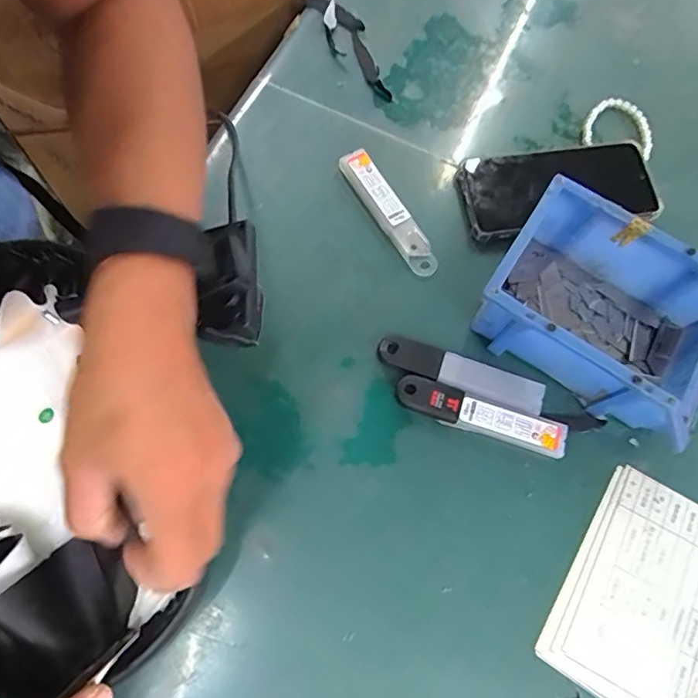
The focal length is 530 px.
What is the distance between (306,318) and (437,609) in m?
0.231

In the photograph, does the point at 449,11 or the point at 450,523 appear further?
the point at 449,11

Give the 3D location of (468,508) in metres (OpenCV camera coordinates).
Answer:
(0.086, 0.115, 0.383)

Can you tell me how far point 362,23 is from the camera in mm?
515

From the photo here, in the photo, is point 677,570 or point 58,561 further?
point 677,570

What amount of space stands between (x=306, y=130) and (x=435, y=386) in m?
0.270

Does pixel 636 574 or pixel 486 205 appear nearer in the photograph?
pixel 636 574

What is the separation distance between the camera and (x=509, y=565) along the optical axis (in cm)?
37.2

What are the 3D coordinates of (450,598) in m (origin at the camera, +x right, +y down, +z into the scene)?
(0.070, 0.170, 0.364)

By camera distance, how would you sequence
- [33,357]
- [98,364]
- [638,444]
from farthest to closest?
1. [638,444]
2. [33,357]
3. [98,364]

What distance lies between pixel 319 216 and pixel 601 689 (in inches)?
15.96

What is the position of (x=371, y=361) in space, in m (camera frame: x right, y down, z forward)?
(0.018, 0.010, 0.411)

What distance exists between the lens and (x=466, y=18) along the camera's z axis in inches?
20.78

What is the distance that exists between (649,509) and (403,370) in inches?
8.10

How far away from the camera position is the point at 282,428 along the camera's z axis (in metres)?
0.389

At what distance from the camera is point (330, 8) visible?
1.693 ft

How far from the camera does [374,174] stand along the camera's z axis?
452 millimetres

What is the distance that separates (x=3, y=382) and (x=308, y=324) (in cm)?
21.2

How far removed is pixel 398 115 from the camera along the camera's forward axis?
0.491 meters

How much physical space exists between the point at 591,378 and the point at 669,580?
151 millimetres

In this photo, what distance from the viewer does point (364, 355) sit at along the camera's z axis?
0.413 metres

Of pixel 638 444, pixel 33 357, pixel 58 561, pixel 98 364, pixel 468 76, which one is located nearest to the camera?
pixel 98 364

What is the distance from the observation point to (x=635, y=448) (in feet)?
1.326
